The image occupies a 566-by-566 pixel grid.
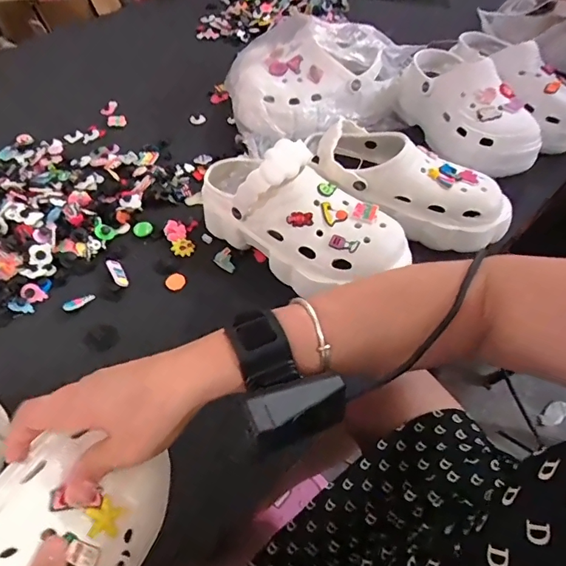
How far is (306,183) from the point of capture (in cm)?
48.9

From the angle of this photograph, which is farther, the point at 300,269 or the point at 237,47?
the point at 237,47

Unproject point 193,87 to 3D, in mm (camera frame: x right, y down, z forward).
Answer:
(-193, -423, 969)

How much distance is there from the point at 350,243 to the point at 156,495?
292mm

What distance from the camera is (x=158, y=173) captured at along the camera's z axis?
637 millimetres

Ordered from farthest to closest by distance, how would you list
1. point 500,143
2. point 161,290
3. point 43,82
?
point 43,82
point 500,143
point 161,290

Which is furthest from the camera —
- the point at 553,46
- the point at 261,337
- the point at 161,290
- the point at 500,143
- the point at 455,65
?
the point at 553,46

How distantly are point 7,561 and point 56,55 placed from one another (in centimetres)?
234.2

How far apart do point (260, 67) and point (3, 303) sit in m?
0.471

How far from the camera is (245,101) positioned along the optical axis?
65.9cm

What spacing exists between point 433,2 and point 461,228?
869 mm

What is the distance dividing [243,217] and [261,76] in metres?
0.272

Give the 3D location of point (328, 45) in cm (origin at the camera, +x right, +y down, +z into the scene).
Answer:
(6.7, -35.3, 66.6)

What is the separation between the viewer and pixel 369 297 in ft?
1.097

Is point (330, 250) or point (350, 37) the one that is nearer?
point (330, 250)

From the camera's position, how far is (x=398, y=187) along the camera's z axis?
20.47 inches

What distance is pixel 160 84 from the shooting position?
1.034 m

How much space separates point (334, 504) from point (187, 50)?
0.899 metres

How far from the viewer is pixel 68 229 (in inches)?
22.40

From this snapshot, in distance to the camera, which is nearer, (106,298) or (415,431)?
(106,298)

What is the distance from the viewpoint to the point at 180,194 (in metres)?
0.624

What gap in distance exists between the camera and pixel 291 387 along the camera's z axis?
282 millimetres

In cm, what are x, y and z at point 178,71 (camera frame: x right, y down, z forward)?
(-22.8, -46.3, 98.3)
